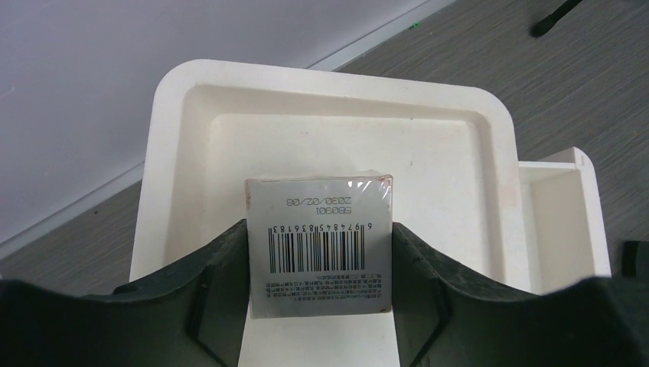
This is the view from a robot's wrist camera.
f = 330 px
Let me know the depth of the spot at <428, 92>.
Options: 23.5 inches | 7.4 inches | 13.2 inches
7.4 inches
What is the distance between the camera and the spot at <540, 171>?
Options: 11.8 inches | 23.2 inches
11.8 inches
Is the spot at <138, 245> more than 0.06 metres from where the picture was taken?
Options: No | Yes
Yes
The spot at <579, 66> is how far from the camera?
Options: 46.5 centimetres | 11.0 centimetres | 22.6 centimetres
46.5 centimetres
